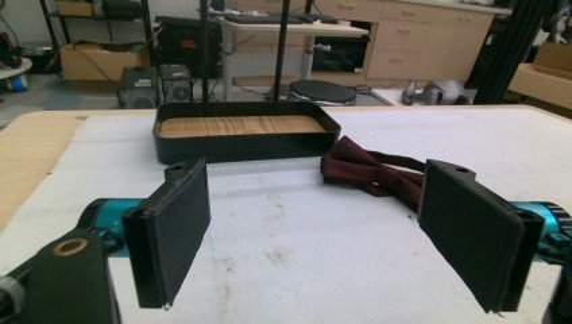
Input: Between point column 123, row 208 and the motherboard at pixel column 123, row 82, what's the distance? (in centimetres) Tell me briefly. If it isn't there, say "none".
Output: none
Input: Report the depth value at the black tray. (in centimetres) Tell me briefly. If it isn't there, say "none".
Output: It's about 29.4 centimetres away.
